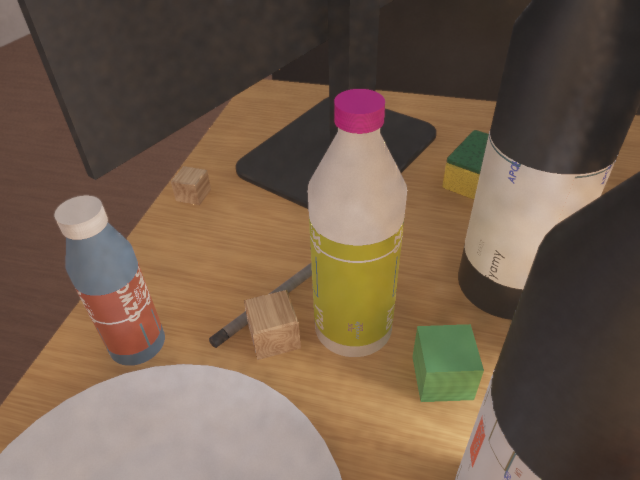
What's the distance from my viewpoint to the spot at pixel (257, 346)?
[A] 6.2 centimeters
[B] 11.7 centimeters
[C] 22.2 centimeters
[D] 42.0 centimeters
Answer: D
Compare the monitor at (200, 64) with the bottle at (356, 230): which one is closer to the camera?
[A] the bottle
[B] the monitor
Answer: A
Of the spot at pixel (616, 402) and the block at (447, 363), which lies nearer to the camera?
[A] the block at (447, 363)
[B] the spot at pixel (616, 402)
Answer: B
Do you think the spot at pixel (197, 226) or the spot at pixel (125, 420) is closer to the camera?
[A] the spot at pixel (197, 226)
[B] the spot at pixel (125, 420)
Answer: B
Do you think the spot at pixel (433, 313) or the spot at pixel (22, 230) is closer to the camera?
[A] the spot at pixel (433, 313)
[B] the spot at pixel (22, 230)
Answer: A
